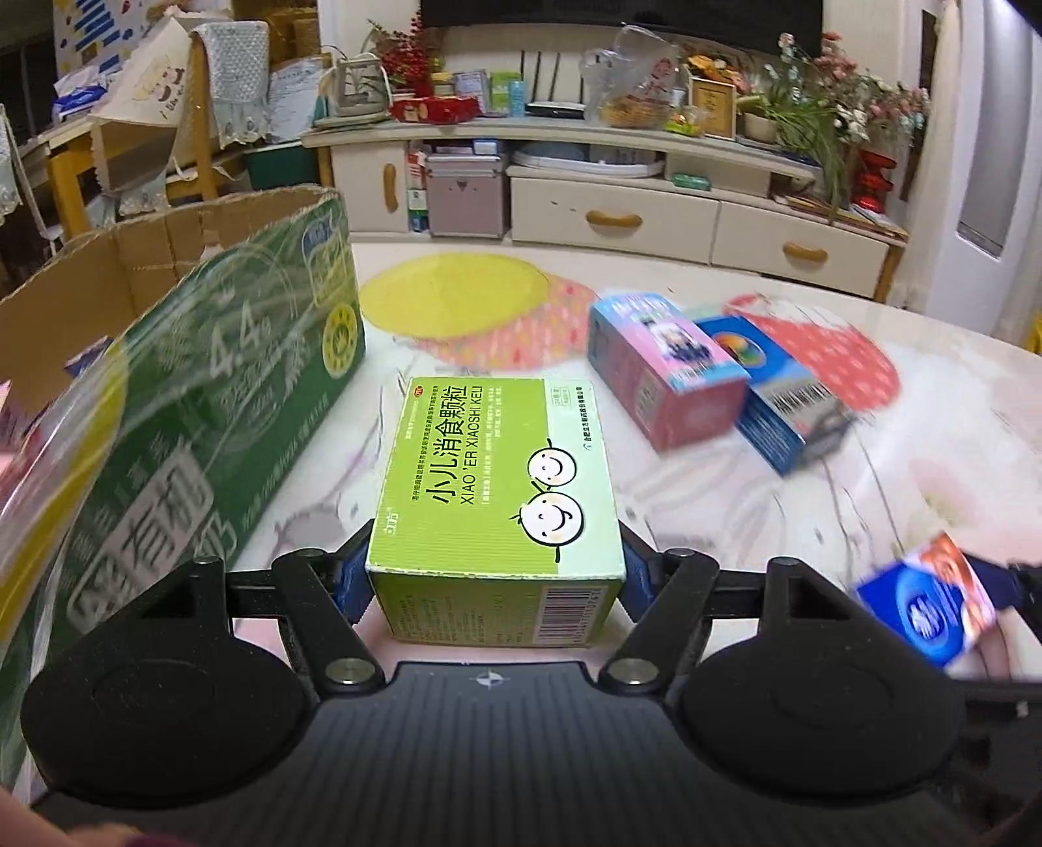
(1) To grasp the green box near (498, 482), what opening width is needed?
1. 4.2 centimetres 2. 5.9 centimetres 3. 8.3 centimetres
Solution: 2. 5.9 centimetres
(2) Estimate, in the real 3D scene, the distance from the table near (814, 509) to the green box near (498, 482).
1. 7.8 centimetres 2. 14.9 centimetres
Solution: 2. 14.9 centimetres
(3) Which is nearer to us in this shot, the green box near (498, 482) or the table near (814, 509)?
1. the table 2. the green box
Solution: 2. the green box
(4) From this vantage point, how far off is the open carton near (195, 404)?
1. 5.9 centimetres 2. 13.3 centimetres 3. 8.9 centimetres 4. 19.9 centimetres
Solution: 2. 13.3 centimetres
